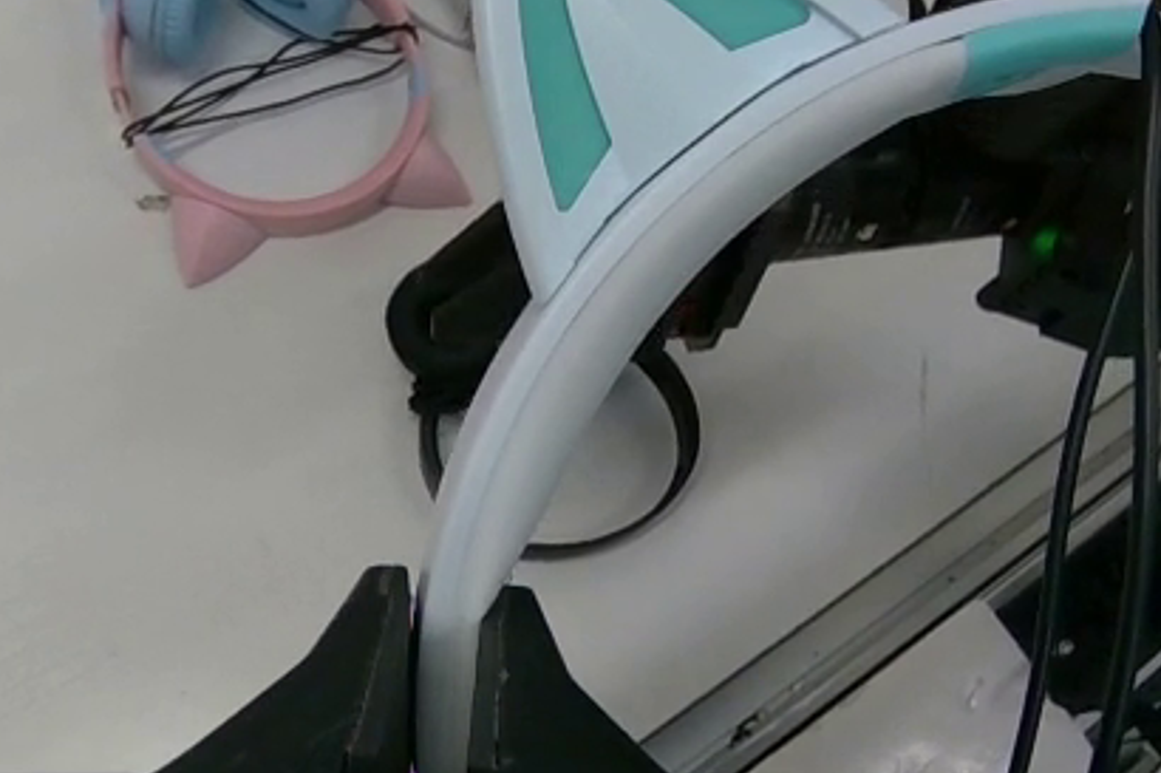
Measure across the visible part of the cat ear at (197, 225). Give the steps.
Physical size ≈ 4.6 cm
Opposite edges: (177, 200), (231, 268)
Size in pixels = √((231 − 177)² + (268 − 200)²) = 87 px
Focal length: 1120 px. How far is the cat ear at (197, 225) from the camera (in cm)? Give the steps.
Depth = focal length × physical size / size in pixels = 1120 × 4.6 / 87 = 59.2 cm
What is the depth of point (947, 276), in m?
0.69
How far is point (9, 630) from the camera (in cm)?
52.6
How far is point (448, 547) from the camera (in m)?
0.13
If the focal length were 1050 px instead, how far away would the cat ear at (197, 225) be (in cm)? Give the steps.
Depth = focal length × physical size / size in pixels = 1050 × 4.6 / 87 = 55.5 cm
